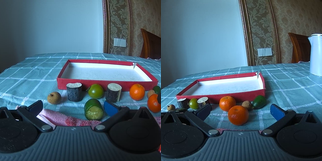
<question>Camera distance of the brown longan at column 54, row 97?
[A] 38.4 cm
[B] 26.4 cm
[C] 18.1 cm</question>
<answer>[C] 18.1 cm</answer>
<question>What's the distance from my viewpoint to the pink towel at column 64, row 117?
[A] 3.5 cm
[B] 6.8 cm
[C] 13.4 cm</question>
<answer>[C] 13.4 cm</answer>
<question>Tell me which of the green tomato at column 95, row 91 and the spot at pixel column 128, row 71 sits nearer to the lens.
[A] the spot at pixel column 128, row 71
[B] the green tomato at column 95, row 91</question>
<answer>[B] the green tomato at column 95, row 91</answer>
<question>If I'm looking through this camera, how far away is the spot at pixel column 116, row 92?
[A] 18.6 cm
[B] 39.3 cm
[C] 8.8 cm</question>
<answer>[A] 18.6 cm</answer>
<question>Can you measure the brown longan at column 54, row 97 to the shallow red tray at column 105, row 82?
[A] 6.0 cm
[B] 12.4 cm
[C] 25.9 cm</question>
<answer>[B] 12.4 cm</answer>
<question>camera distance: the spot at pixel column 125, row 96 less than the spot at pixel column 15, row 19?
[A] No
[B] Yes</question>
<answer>[B] Yes</answer>
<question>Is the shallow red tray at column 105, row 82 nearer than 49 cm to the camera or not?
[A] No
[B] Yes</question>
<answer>[B] Yes</answer>
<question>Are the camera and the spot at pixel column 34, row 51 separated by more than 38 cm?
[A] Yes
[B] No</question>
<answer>[A] Yes</answer>
